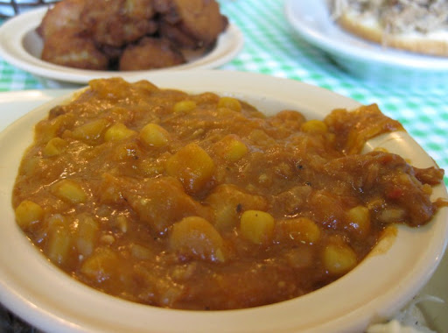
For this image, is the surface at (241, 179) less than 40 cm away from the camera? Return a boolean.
True
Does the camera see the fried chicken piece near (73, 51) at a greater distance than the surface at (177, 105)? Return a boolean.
True
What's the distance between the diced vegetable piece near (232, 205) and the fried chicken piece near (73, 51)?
Approximately 16.7 cm.
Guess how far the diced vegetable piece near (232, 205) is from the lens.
It's roughly 17.0 cm from the lens.
